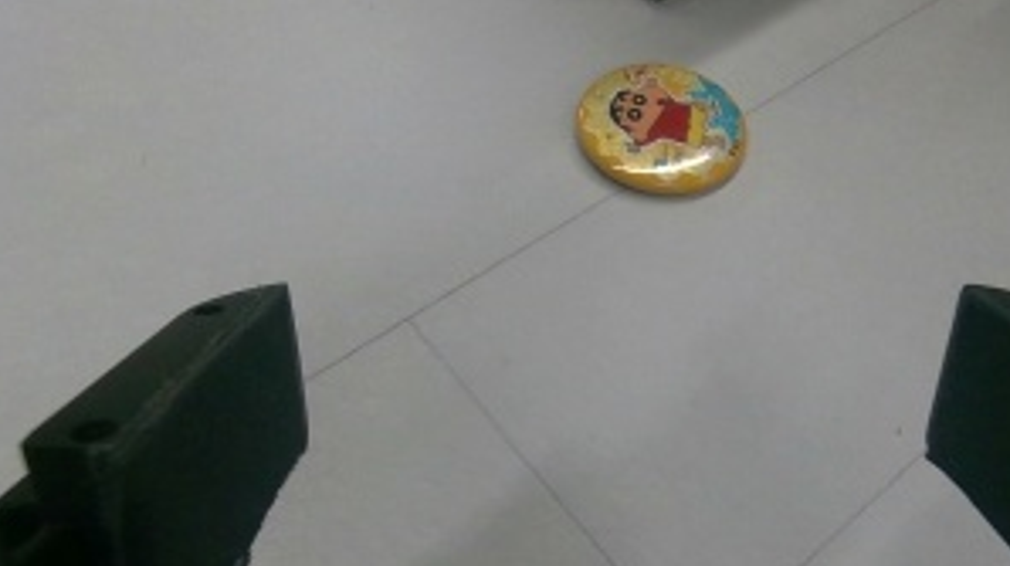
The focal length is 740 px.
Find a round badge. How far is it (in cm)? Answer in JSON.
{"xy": [659, 120], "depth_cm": 18.3}
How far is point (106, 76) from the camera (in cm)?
19.4
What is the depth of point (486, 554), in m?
0.14
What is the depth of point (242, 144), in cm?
18.4
